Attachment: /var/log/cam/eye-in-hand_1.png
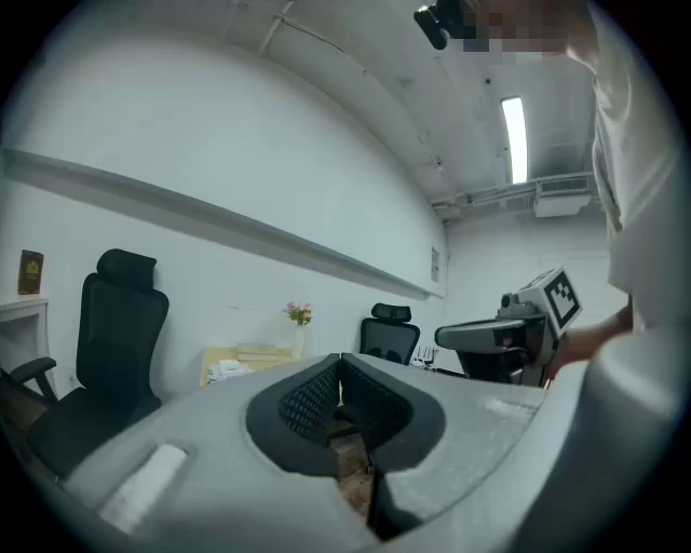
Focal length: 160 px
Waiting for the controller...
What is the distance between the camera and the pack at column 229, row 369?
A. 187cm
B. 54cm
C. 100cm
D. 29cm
B.
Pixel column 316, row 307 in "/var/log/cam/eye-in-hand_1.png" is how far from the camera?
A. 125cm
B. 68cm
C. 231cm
A.
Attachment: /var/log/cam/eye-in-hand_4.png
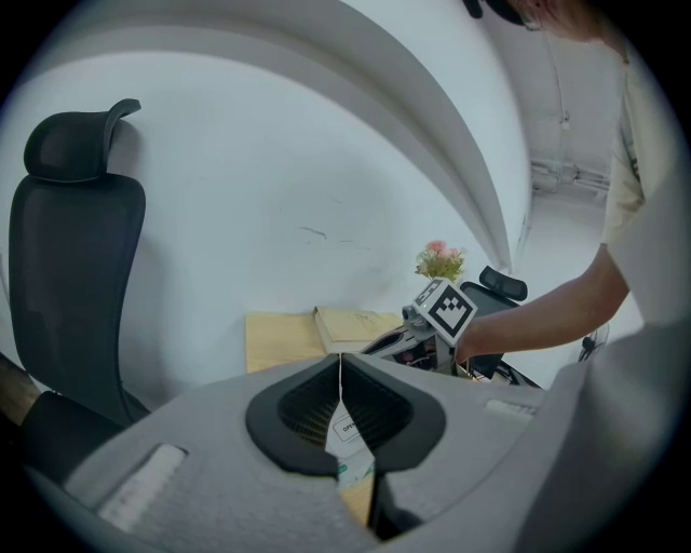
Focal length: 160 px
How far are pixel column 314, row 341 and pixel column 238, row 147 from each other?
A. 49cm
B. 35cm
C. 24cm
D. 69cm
A.
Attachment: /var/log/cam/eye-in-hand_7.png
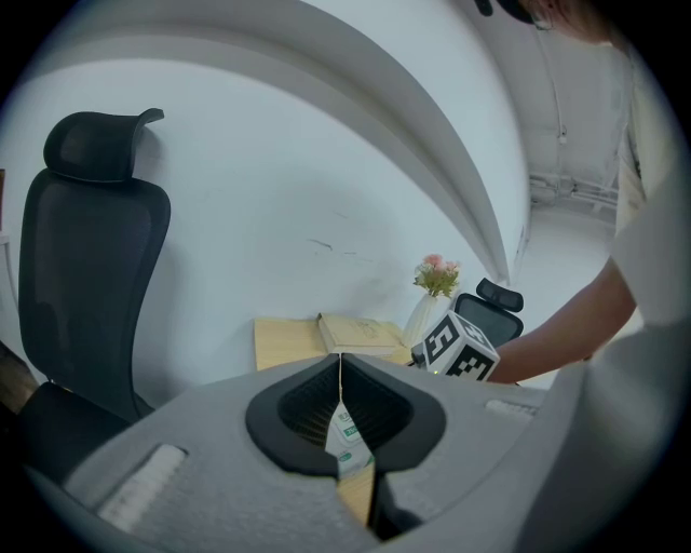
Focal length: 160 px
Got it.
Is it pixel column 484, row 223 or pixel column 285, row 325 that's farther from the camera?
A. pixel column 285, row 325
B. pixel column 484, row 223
B.
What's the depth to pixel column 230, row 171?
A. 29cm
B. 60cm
A.
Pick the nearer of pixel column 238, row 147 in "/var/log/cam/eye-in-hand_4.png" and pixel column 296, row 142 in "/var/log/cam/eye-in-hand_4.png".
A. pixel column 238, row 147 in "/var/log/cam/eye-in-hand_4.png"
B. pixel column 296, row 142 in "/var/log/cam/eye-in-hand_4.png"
A.
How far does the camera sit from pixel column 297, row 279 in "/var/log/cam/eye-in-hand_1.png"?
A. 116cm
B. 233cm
A.
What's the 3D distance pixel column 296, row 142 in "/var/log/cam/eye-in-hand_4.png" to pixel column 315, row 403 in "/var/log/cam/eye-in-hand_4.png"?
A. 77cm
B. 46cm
B.
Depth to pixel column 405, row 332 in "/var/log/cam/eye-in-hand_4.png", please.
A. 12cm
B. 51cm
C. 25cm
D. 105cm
C.
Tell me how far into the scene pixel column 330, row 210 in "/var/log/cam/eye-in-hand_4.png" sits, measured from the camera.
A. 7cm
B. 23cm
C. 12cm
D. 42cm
D.
